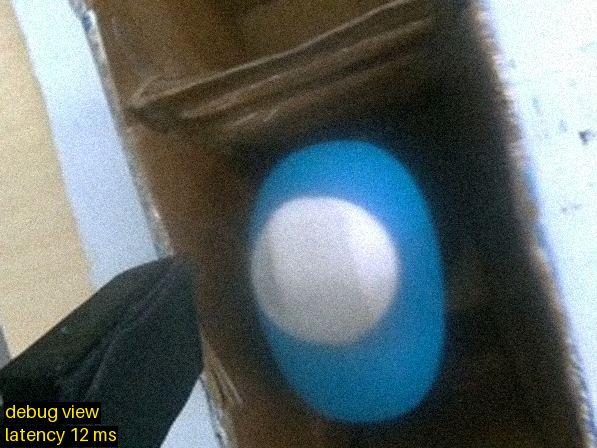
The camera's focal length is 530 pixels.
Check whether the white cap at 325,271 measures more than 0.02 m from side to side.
yep
